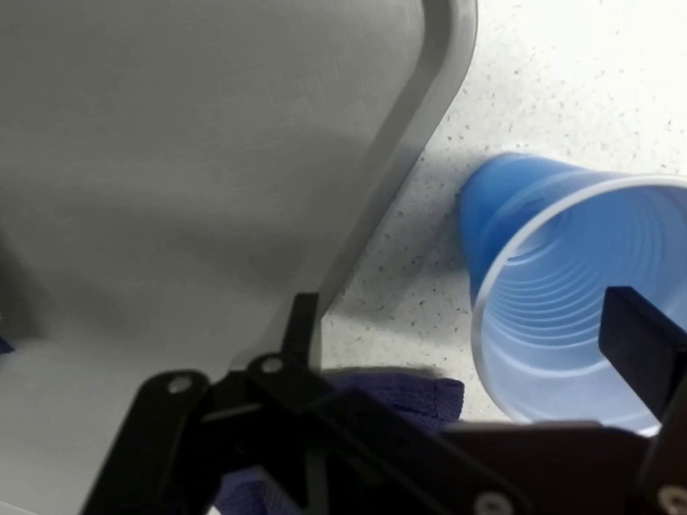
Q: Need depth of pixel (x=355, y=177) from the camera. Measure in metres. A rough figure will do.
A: 0.26 m.
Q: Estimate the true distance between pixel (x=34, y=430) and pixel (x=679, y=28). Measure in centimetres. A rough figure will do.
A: 40 cm.
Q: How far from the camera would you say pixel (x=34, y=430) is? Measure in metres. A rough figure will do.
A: 0.31 m.
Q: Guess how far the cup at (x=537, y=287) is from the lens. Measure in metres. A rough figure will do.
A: 0.25 m.
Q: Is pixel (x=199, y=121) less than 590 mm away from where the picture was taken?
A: Yes.
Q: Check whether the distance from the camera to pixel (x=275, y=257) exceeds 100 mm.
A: Yes.
